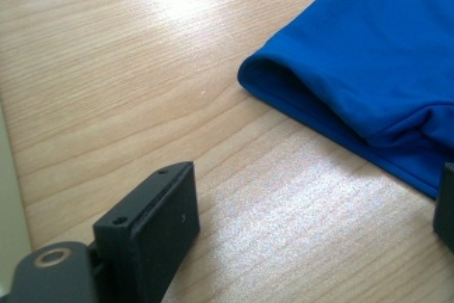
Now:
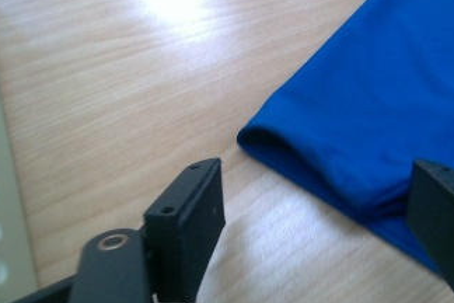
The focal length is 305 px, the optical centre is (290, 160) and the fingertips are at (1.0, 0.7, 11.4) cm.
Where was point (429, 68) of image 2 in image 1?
[441, 9]
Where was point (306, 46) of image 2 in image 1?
out of view
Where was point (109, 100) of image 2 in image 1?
[102, 42]
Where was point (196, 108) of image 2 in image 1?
[195, 50]
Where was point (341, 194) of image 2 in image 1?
[349, 123]
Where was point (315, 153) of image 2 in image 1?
[322, 83]
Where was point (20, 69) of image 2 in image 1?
[8, 13]
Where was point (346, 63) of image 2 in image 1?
[354, 5]
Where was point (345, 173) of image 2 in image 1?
[352, 107]
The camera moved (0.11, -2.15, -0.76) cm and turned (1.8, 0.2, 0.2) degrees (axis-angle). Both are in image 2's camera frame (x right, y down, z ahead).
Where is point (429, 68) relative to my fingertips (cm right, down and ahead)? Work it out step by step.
Same point in image 1: (441, 9)
Lens distortion: small
Without the rotation = (441, 9) rotated by (-1.8, -0.2, -0.2) degrees = (437, 20)
Disparity in y = 20 - 68 = -48 px
Pixels from centre = 20 - 160 = -140 px
Depth = (focal length * move down - pixels from centre * move ahead) / disparity = (305 * (-2.15) - (-140) * (-0.76)) / (-48) = (-655.75 - 106.4) / (-48) = -762.15 / (-48) = 15.9 cm
Right of the camera = (x - centre x) * depth / focal length = (429 - 290) * 15.9 / 305 = 7.2 cm
Down from the camera = (y - centre y) * depth / focal length = (68 - 160) * 15.9 / 305 = -4.8 cm
Offset = (right, down, depth) - fingertips = (7.2, -4.8, 15.9) - (1.0, 0.7, 11.4) = (6.2, -5.5, 4.5) cm
Between the fingers? no
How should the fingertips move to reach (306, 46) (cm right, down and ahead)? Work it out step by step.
Same point in image 1: out of view, so can't triangulate
Estimated depth ~ 17.7 cm
Right of the camera = (x - centre x) * depth / focal length = (306 - 290) * 17.7 / 305 = 0.9 cm
Down from the camera = (y - centre y) * depth / focal length = (46 - 160) * 17.7 / 305 = -6.6 cm
Offset = (right, down, depth) - fingertips = (0.9, -6.6, 17.7) - (1.0, 0.7, 11.4) = (-0.1, -7.3, 6.3) cm
Between the fingers? no
